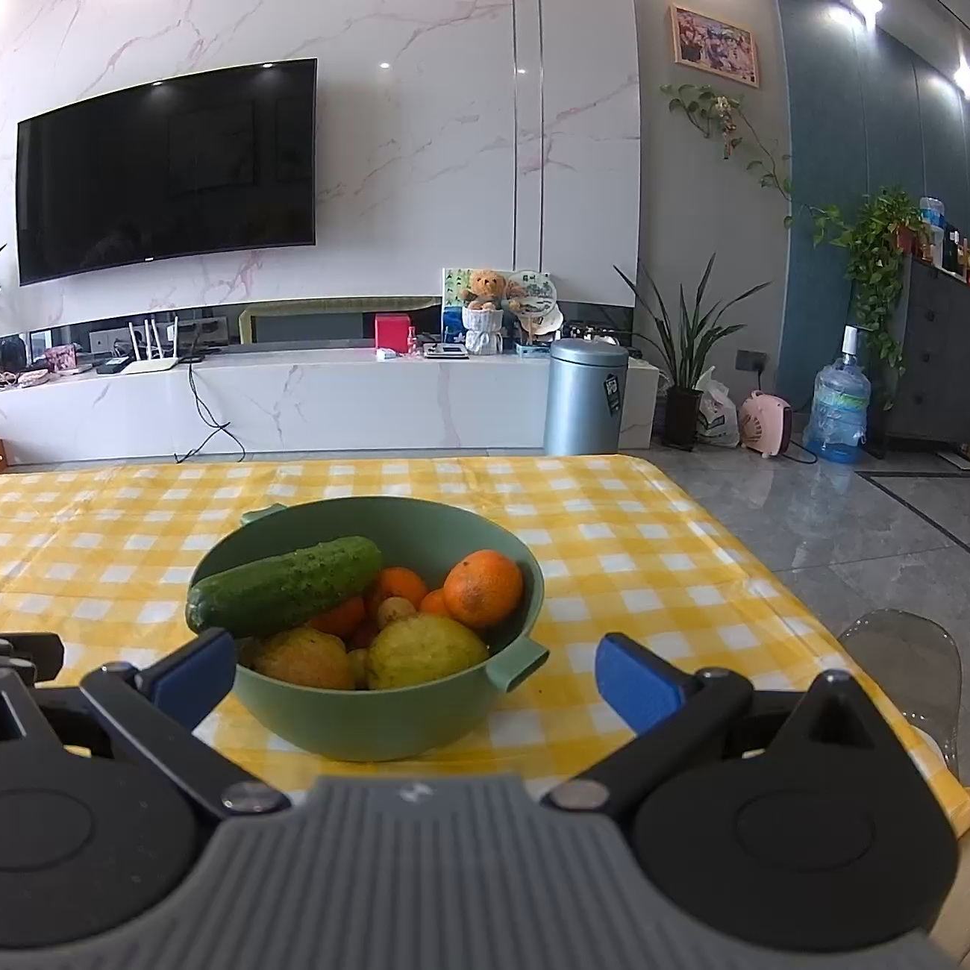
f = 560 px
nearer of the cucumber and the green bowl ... The green bowl.
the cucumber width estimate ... 3.8 cm.
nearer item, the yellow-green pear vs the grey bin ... The yellow-green pear.
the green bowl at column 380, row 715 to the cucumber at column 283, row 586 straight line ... 8.4 cm.
